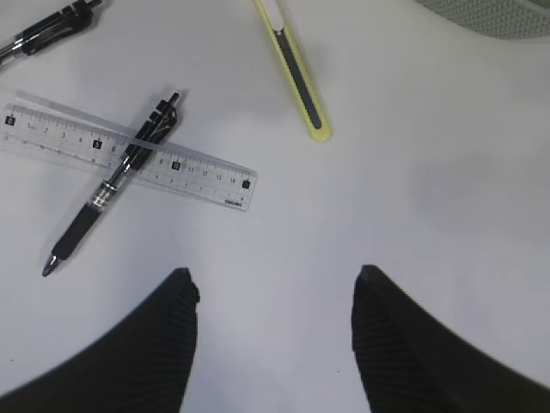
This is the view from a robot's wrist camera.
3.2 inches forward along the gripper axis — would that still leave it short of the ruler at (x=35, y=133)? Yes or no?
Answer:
Yes.
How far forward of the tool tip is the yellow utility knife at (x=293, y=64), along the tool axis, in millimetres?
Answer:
201 millimetres.
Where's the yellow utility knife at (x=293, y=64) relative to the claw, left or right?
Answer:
Right.
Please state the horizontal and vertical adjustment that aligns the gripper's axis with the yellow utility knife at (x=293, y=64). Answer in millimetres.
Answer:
18 millimetres right, 32 millimetres up.
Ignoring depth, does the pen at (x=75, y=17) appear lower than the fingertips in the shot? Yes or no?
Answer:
No.
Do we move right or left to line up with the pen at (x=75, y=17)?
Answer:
Left.
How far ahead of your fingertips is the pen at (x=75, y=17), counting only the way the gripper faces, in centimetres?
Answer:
19.3 centimetres.
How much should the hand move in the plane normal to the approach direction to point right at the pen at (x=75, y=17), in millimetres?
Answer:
120 millimetres left, 61 millimetres up.
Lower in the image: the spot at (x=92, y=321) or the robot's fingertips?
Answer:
The spot at (x=92, y=321).
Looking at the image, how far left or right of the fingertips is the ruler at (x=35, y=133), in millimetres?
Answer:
143 millimetres left.
